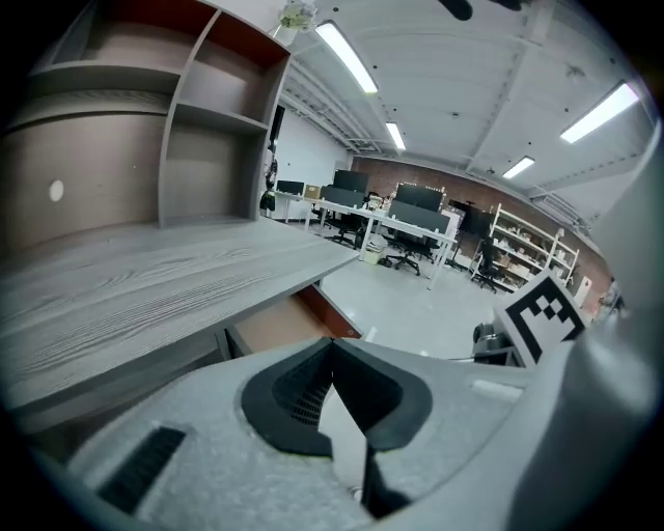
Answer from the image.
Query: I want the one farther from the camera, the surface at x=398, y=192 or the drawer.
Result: the surface at x=398, y=192
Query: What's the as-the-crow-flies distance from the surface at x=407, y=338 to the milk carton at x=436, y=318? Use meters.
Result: not visible
